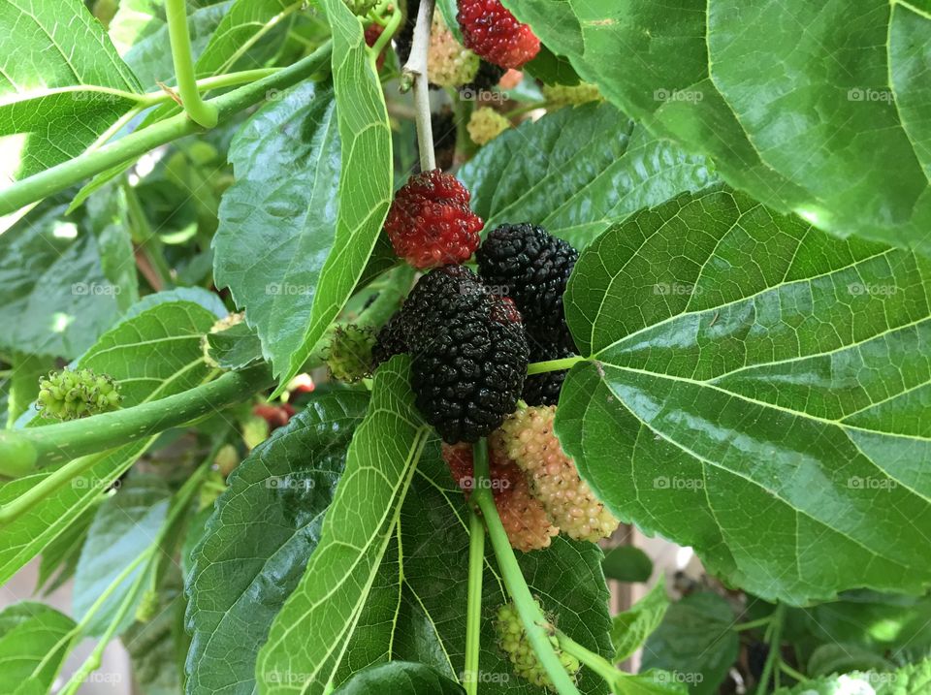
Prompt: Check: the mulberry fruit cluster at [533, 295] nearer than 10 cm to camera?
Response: No

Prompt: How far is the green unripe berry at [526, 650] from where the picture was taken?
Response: 16.6 cm

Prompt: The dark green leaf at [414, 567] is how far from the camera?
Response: 17.2 cm

